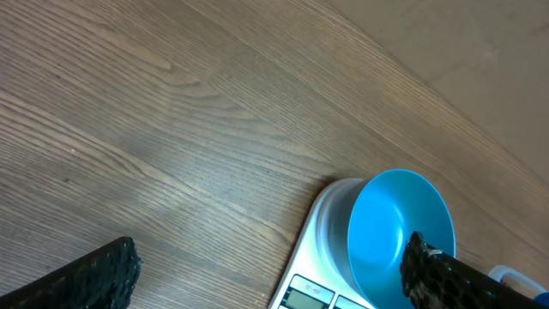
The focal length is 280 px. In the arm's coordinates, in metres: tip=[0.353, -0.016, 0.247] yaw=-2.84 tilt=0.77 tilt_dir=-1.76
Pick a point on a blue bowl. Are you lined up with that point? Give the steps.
Blue bowl: pixel (399, 209)
Where the gripper would land if it went straight down: (180, 224)
Offset right in the picture ~ 0.290 m
Offset up in the picture ~ 0.023 m
Picture right, in the arm's axes = (cos(yaw), sin(yaw)) = (cos(-2.84), sin(-2.84)) = (-0.955, -0.297)
Picture up, in the arm's axes = (-sin(yaw), cos(yaw)) = (0.297, -0.955)
Move = offset right * picture right + offset up * picture up = 0.290 * (-0.955, -0.297) + 0.023 * (0.297, -0.955) = (-0.270, -0.108) m
Goal = tip + move = (0.353, -0.016) + (-0.270, -0.108) = (0.083, -0.124) m
Length of the move = sqrt((-0.270)**2 + (-0.108)**2) = 0.291 m
Lined up (within 0.02 m)? 0.291 >= 0.02, so no
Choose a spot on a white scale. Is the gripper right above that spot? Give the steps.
White scale: pixel (315, 287)
Where the gripper would land if it went straight down: (180, 224)
Offset right in the picture ~ 0.169 m
Offset up in the picture ~ -0.079 m
Picture right, in the arm's axes = (cos(yaw), sin(yaw)) = (cos(-2.84), sin(-2.84)) = (-0.955, -0.297)
Picture up, in the arm's axes = (-sin(yaw), cos(yaw)) = (0.297, -0.955)
Move = offset right * picture right + offset up * picture up = 0.169 * (-0.955, -0.297) + (-0.079) * (0.297, -0.955) = (-0.185, 0.025) m
Goal = tip + move = (0.353, -0.016) + (-0.185, 0.025) = (0.168, 0.009) m
Length of the move = sqrt((-0.185)**2 + 0.025**2) = 0.187 m
Lined up (within 0.02 m)? 0.187 >= 0.02, so no
